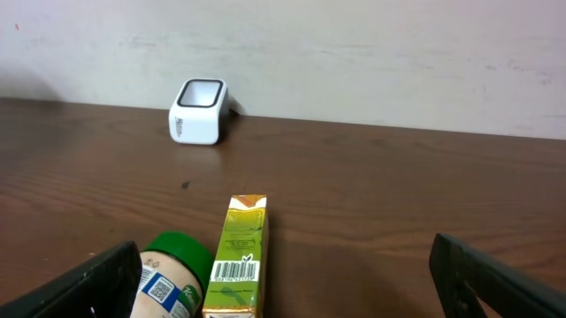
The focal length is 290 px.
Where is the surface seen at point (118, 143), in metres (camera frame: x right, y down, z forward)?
(-0.291, -0.026, 0.511)

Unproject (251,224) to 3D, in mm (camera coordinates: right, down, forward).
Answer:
(-26, 62, 264)

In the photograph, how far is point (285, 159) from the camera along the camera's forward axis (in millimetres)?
470

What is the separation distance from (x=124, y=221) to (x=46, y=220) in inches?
3.72

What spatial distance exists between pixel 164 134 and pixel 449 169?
498 mm

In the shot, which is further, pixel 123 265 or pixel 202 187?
pixel 202 187

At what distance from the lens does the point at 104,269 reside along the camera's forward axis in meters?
0.076

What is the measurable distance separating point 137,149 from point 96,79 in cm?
28.3

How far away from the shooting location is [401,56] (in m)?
0.510

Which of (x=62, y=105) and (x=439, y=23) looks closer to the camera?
(x=439, y=23)

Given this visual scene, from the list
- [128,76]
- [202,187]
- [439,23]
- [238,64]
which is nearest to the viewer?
[202,187]

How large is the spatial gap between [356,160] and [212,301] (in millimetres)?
333

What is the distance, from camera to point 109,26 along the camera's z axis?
1.896 feet

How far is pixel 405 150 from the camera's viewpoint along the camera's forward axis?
49.9cm

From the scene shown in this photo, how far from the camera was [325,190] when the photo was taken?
0.401 metres

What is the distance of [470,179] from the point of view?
1.395 ft

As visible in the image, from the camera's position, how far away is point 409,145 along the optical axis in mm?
515
